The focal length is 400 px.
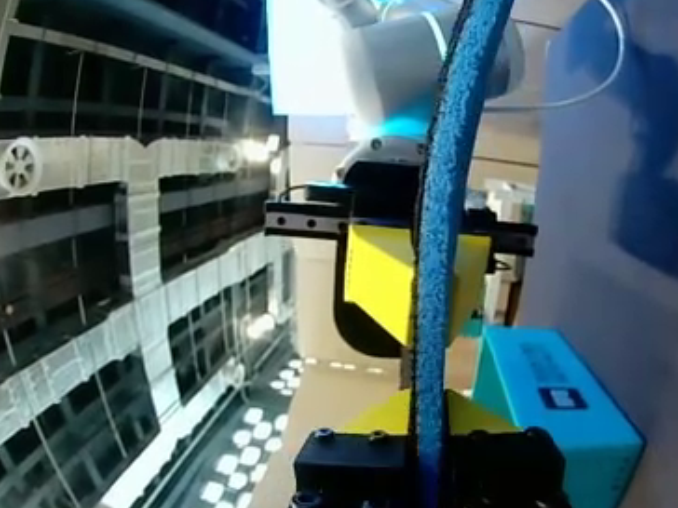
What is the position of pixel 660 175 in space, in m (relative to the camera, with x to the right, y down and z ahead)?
(0.348, -0.087, 0.321)

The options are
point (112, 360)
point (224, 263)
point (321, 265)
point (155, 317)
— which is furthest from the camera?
point (224, 263)

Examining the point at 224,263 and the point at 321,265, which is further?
the point at 224,263

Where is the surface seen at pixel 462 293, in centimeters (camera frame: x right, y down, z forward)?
(3.6, 1.2, 11.0)

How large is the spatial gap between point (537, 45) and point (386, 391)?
8.090ft

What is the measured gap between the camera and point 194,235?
582.6 centimetres

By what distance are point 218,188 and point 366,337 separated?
6.350 meters

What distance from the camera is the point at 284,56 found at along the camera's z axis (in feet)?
5.355

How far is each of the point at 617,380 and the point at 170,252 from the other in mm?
5754

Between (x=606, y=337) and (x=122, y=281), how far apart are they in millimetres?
5363

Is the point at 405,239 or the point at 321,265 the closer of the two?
the point at 405,239

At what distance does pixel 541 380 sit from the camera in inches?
17.60

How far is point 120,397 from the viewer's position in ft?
14.443

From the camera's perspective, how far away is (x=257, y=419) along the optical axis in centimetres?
616.0

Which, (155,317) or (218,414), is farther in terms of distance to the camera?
(218,414)

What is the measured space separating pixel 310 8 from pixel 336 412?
247.8 cm

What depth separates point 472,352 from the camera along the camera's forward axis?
2582 mm

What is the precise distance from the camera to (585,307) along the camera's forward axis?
511 mm

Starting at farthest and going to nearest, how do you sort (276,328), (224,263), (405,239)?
1. (276,328)
2. (224,263)
3. (405,239)

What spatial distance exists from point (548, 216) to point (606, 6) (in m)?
0.463

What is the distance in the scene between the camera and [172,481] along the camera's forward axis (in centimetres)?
502.1

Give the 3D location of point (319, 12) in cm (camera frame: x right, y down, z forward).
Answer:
(-13.7, -102.7, 147.0)

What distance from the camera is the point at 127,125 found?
435.1 cm
